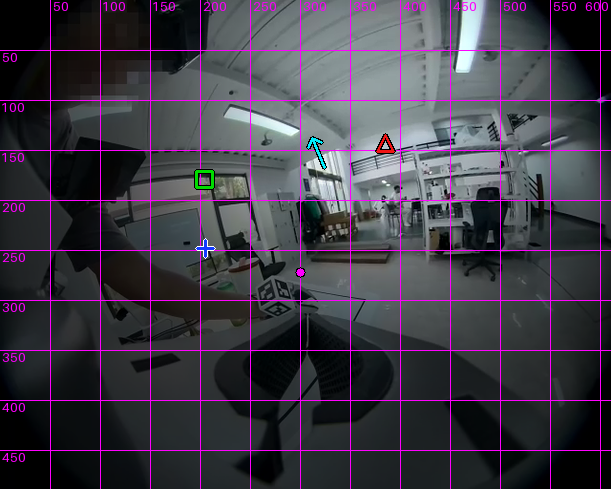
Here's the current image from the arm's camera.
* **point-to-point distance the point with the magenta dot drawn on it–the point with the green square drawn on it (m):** 2.98
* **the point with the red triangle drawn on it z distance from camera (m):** 5.82
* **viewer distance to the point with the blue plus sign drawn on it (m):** 2.20
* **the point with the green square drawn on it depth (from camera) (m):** 2.65
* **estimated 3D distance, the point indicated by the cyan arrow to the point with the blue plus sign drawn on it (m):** 3.25
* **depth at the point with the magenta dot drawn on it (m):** 3.13
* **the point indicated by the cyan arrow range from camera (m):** 2.94
